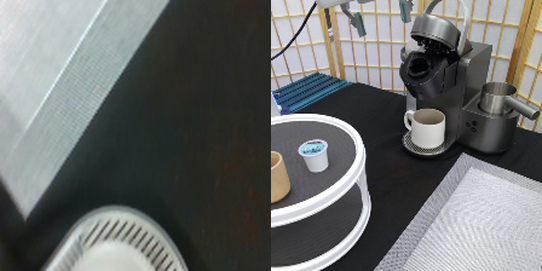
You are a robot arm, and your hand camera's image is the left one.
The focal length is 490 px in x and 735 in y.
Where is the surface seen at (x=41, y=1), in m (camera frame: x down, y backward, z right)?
(-0.086, -0.479, -0.090)

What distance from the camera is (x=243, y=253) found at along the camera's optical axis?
46.3cm

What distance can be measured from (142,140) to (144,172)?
0.021 metres

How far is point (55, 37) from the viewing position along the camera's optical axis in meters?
0.480

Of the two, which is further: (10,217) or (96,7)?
(10,217)

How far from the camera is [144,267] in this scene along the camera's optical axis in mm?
443

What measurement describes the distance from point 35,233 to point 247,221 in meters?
0.208

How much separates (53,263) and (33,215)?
1.68 inches

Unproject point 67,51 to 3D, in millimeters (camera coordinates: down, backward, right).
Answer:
(-54, -479, -65)

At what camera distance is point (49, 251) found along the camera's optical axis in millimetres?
496

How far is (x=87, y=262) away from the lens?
433 millimetres

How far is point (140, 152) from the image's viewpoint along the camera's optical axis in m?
0.473

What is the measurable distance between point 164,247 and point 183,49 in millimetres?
123

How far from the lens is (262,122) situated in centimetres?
44.9

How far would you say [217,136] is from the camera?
0.458m

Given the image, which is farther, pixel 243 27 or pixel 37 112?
pixel 37 112

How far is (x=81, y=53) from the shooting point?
47.6 cm

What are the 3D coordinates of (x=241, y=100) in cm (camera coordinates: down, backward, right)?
(-2.1, -45.1, 9.7)

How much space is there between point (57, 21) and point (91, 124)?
7.3 centimetres

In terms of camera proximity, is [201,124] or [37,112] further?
[37,112]

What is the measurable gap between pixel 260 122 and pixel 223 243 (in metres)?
0.083
